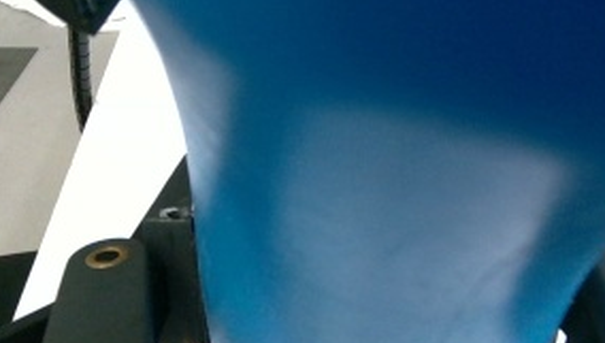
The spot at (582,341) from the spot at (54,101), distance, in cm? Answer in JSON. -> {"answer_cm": 154.0}
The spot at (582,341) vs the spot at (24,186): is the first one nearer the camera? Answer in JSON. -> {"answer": true}
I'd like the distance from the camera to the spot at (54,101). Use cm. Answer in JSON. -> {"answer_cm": 137.1}
